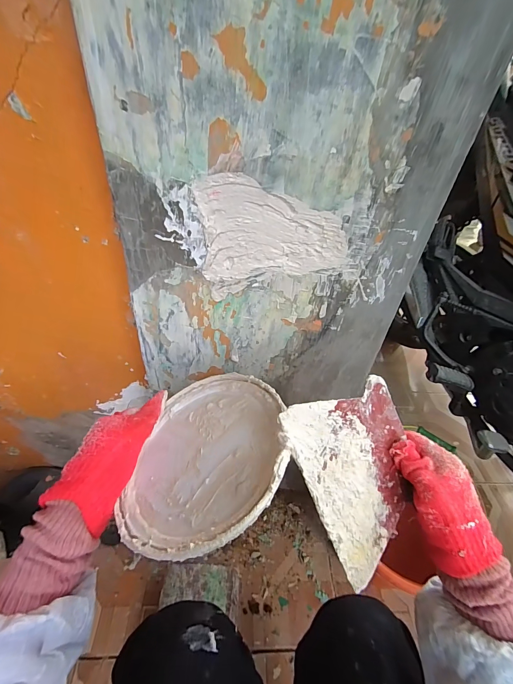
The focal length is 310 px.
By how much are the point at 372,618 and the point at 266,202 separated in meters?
0.481

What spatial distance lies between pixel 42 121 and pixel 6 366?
1.242 feet

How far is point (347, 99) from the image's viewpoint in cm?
25.6

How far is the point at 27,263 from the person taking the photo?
370 millimetres

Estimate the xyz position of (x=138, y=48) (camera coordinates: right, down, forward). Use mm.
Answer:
(-87, -217, 228)

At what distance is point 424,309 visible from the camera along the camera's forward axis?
0.845m

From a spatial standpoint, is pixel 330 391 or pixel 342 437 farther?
pixel 330 391

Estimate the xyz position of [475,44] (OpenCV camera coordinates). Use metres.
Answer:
(0.168, -0.228, 0.237)

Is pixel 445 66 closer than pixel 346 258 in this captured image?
Yes

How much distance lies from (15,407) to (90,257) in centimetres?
36.9

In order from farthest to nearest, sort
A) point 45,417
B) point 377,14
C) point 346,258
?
point 45,417 > point 346,258 > point 377,14

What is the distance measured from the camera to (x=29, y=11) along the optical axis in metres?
0.229

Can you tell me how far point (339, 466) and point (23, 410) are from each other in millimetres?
572

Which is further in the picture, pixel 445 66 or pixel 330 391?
pixel 330 391

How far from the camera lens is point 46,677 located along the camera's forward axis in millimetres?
228

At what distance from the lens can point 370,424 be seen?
306mm

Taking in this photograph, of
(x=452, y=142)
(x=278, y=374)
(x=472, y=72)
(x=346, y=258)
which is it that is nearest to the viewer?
(x=472, y=72)

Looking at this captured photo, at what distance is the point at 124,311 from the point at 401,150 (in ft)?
1.222

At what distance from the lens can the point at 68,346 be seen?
0.466 meters

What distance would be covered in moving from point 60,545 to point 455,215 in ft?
3.768

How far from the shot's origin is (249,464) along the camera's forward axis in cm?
27.4

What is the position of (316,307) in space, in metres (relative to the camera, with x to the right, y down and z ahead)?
(0.077, -0.044, 0.398)

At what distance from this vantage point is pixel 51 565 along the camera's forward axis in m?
0.248
